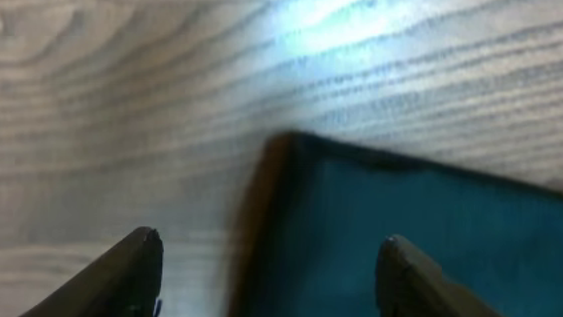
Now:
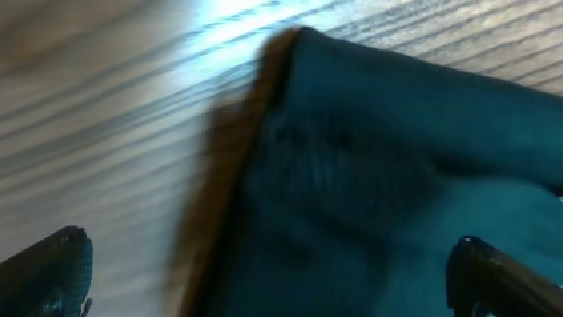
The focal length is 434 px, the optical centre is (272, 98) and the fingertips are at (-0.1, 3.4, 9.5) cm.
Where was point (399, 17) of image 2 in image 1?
[451, 92]
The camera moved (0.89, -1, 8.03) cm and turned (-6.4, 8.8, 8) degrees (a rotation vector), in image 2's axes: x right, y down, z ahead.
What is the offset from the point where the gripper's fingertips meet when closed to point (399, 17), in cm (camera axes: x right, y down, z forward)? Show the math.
Same point in image 1: (451, 92)
Lens distortion: small
Without the rotation = (451, 92) rotated by (6.4, -8.8, -8) degrees = (373, 25)
Parallax in x = 373 − 399 = -26 px
Pixels from centre = 373 − 272 = 101 px
Depth = (focal length × move right − pixels from centre × move ahead) / parallax = (434 × 0.89 − 101 × 8.03) / (-26) = (386.26 − 811.03) / (-26) = -424.77 / (-26) = 16.3 cm
Right of the camera = (x − centre x) × depth / focal length = (399 − 272) × 16.3 / 434 = 4.8 cm
Down from the camera = (y − centre y) × depth / focal length = (17 − 98) × 16.3 / 434 = -3.0 cm
Offset = (right, down, depth) − fingertips = (4.8, -3.0, 16.3) − (-0.1, 3.4, 9.5) = (4.9, -6.4, 6.8) cm
Between the fingers? no
